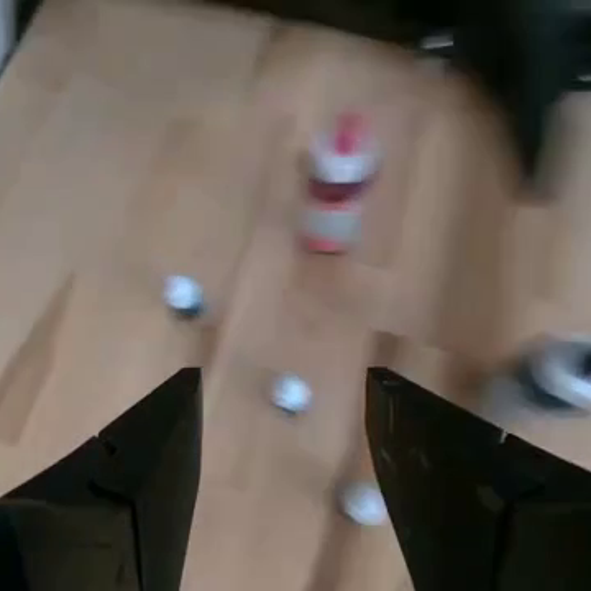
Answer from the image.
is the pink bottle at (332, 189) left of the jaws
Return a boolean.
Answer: False
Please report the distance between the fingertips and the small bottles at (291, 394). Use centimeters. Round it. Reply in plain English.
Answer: The distance separating the small bottles at (291, 394) from the fingertips is 17cm.
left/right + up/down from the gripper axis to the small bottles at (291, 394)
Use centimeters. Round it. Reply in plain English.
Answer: The sideways and vertical offset from the gripper's axis to the small bottles at (291, 394) is 2cm to the right and 9cm down.
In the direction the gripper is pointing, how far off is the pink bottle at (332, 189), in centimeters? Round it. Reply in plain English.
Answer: Projected onto the approach axis, the distance from the fingertips to the pink bottle at (332, 189) comes to 18cm.
